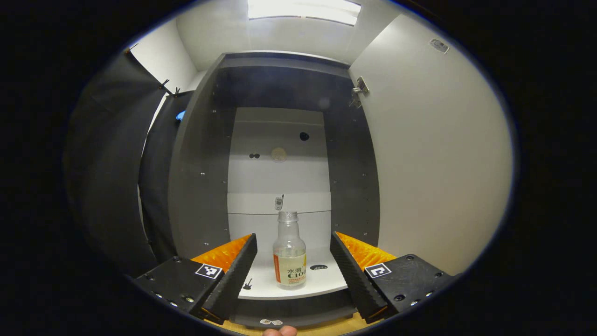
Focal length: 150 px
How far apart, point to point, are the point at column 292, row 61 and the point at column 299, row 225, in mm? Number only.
537
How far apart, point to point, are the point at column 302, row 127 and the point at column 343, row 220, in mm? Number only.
378
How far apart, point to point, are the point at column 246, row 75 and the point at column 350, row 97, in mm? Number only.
287
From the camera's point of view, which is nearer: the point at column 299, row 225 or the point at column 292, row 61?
point at column 292, row 61
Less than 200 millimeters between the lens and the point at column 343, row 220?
No.
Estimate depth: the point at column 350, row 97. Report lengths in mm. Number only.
341
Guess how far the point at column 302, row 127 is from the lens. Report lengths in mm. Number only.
516
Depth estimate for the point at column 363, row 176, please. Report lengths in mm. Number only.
306
